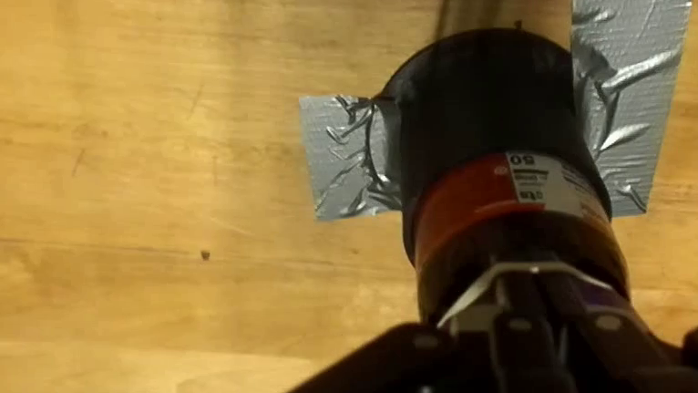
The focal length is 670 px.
Q: how far is point (200, 46) from point (107, 98) in real life
(in cm) No need to be exact.
A: ~5 centimeters.
Q: please estimate depth for point (200, 46)
(in cm) No need to be exact.
A: ~29 centimeters.
Q: I need to know which of point (559, 64) and point (394, 336) is farther from the camera.
A: Point (559, 64).
Q: Is point (210, 90) nearer the camera than point (539, 353), or is it the reverse?
A: Point (539, 353).
Q: Between point (210, 90) and point (539, 353), how far is it in cm? No need to be exact.
A: ~22 centimeters.
Q: the depth at point (339, 27) in cm? No need to be exact.
A: ~28 centimeters.
Q: Estimate the distance that separates point (559, 64) and point (394, 336). (in cm) No need to be exact.
A: ~19 centimeters.
